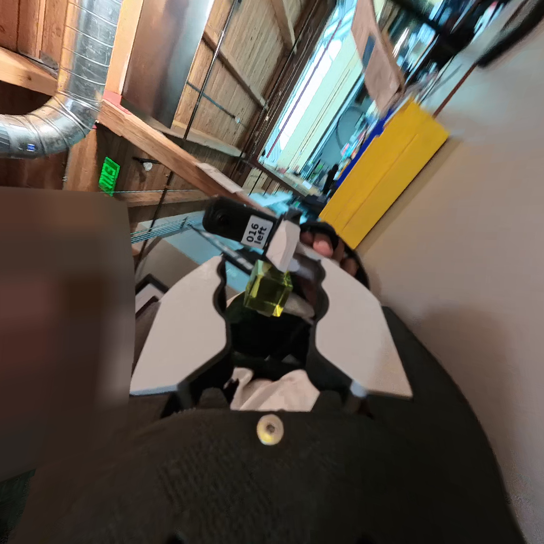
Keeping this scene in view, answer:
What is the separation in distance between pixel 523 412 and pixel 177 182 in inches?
209.14

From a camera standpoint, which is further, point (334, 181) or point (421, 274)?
point (334, 181)

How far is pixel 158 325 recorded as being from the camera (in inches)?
3.20

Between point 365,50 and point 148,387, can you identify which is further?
point 365,50

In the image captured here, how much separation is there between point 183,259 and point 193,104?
8.650 ft

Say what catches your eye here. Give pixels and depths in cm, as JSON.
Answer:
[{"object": "cube", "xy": [267, 289], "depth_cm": 14.3}]

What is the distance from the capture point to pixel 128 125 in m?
1.971

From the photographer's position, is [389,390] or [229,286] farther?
[229,286]

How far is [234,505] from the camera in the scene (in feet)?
0.133

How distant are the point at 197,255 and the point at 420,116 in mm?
4596

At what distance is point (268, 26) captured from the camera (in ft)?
13.486

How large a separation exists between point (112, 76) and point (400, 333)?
2.897 meters

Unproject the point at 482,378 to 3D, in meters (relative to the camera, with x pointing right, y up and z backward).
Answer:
(0.122, -0.061, -0.132)

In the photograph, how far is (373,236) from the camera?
46.6 centimetres

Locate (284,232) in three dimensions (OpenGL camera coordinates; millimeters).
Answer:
(9, 30, -172)

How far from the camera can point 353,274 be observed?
231mm

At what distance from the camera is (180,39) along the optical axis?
6.175 feet

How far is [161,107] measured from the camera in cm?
209.3
